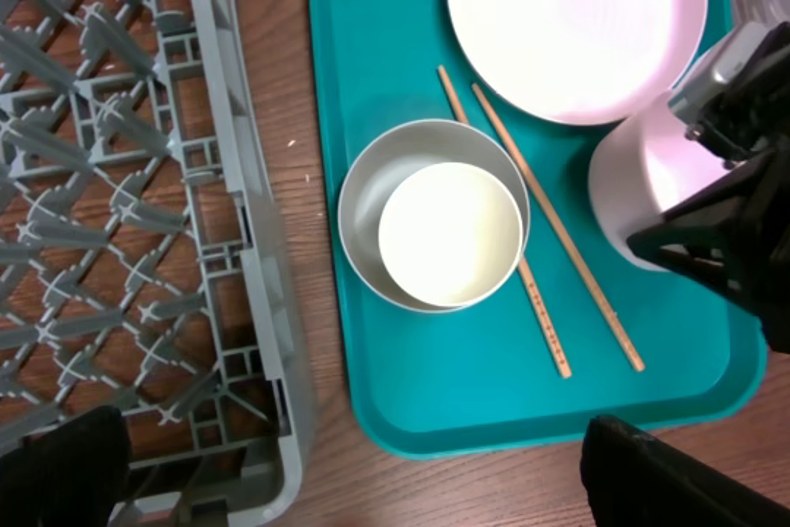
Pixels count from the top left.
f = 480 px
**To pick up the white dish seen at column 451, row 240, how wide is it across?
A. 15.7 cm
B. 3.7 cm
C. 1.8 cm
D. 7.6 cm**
D

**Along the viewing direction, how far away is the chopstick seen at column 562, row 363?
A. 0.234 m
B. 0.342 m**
B

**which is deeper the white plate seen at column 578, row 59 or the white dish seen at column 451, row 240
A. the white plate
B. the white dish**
A

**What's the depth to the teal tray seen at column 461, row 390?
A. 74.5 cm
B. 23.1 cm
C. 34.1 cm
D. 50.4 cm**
C

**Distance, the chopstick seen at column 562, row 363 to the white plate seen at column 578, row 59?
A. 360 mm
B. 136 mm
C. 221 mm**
C

